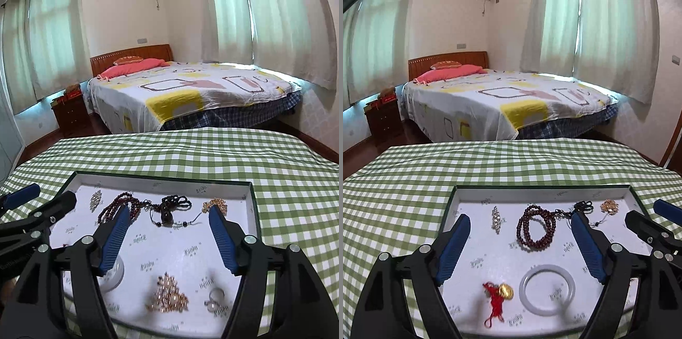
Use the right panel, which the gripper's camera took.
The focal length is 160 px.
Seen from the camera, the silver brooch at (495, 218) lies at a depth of 9.4 in.
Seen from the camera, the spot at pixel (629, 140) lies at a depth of 53.4 in.
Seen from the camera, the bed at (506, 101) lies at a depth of 21.4 in.
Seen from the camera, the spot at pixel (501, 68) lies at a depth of 86.9 in.
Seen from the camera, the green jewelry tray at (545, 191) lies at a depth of 10.1 in.
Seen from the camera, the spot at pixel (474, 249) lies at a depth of 7.8 in.
